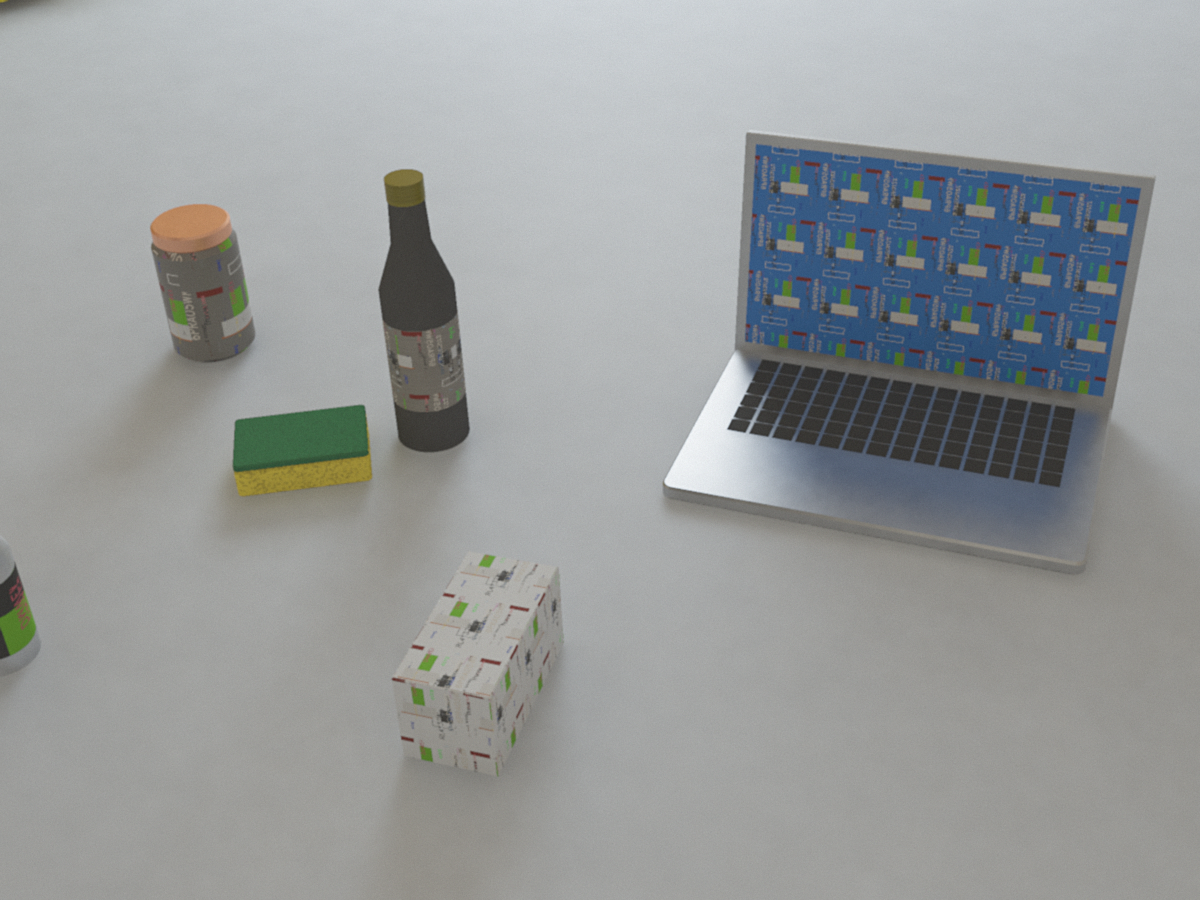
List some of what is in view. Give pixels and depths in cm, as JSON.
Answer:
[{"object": "sponge", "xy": [301, 450], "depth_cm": 121.4}, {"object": "bottle", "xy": [421, 325], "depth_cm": 118.9}]

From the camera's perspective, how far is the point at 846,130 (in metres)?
1.745

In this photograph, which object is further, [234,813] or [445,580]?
[445,580]

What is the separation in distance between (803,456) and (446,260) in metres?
0.483

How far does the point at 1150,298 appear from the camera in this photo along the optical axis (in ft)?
4.650

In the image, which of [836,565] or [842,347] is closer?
[836,565]

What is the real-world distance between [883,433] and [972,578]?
0.171 metres

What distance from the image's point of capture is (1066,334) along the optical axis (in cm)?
123.9

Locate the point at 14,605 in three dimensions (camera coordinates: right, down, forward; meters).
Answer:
(-0.396, 0.105, 1.042)

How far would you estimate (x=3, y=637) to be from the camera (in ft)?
3.422

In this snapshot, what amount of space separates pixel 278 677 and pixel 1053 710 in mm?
515

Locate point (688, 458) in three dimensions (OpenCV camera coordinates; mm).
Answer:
(70, 7, 1218)

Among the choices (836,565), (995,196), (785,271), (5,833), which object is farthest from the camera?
(785,271)

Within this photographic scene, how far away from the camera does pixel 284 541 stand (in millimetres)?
1170

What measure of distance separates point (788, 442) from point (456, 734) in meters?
0.408

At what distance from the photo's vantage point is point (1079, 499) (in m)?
1.157

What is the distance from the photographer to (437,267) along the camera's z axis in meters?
1.181

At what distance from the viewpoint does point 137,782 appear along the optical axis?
3.196 ft
